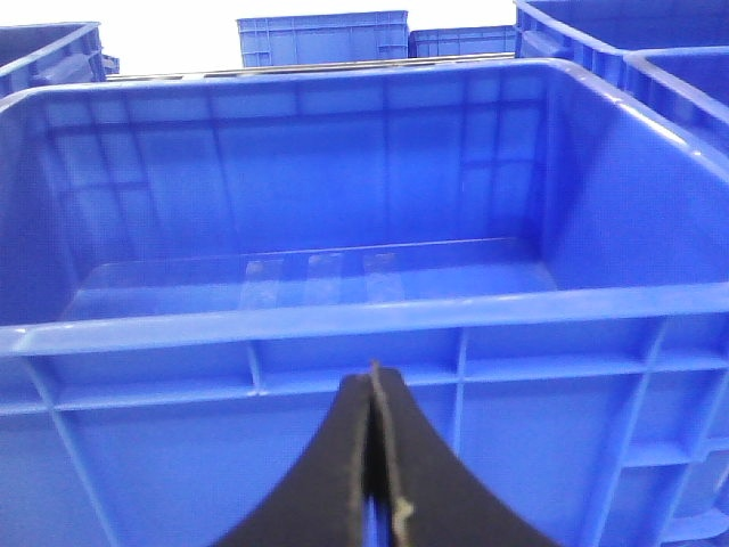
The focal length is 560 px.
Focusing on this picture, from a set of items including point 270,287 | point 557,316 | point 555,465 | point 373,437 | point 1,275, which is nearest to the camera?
point 373,437

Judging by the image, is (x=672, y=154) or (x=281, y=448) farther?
(x=672, y=154)

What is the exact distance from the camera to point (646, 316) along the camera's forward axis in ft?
0.539

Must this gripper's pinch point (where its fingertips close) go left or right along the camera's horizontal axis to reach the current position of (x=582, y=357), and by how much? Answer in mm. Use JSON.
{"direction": "right", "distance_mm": 68}

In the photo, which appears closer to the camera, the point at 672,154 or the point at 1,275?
the point at 672,154

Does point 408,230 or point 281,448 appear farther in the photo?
point 408,230

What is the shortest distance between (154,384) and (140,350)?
0.049 feet

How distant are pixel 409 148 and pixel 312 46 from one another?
2.226 ft

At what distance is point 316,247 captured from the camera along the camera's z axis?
48.3 cm

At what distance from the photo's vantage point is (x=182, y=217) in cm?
46.3

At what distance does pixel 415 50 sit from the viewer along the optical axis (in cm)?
114.0

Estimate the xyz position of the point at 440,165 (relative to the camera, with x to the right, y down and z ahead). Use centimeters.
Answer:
(5.8, -7.8, 45.5)

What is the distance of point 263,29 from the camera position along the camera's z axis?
1.020 m

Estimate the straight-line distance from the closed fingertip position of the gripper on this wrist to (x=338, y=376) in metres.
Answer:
0.060

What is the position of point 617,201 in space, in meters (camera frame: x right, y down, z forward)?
(0.148, -0.036, 0.334)

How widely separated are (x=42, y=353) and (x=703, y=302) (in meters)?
0.192

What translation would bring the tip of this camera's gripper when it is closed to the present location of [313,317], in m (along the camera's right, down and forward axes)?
(-0.017, -0.015, 0.048)

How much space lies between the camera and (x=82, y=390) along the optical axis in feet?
0.578

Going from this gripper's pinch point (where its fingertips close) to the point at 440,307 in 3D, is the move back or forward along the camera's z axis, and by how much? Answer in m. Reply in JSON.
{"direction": "forward", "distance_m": 0.050}

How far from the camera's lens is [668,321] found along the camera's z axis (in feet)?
0.557

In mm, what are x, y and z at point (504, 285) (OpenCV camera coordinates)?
(107, 19, 442)

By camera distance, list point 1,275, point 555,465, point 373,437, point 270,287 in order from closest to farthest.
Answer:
point 373,437 < point 555,465 < point 1,275 < point 270,287

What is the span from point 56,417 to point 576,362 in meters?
0.166

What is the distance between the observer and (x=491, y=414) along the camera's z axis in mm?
191

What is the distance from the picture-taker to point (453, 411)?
0.612 feet

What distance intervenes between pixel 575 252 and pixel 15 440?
34.7cm

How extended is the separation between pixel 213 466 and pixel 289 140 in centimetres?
28.7
